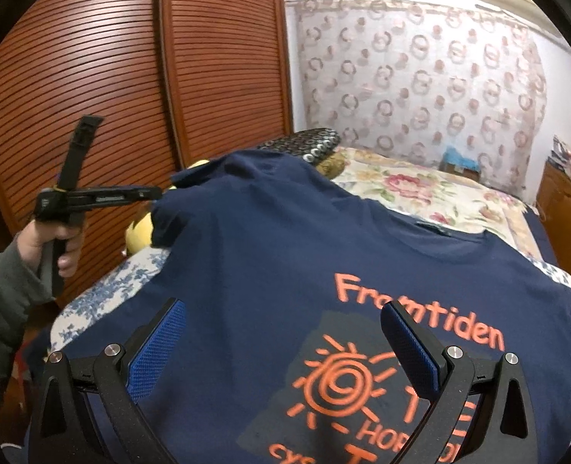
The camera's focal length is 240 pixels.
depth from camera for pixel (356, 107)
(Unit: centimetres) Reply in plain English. In this image, the depth of pixel (356, 107) is roughly 179.3 centimetres.
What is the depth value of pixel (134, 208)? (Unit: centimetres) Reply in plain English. Looking through the camera, pixel (134, 208) is about 68.3 centimetres away.
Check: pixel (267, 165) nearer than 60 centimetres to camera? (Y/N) Y.
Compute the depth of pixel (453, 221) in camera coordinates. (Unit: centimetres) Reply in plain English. Measured from the camera, pixel (453, 221) is 75.4 centimetres away.
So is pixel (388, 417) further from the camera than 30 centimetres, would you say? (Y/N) N.
